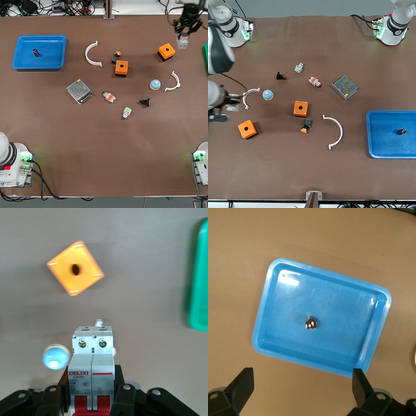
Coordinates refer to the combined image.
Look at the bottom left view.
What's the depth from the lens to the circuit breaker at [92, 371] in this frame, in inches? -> Approximately 5.0 in
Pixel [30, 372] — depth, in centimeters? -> Approximately 45.9 cm
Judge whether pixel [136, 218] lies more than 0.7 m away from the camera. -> No
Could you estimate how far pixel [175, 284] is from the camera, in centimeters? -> Approximately 40.2 cm
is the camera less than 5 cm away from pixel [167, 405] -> No
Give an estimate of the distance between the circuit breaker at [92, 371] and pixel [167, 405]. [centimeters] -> Approximately 5.6 cm
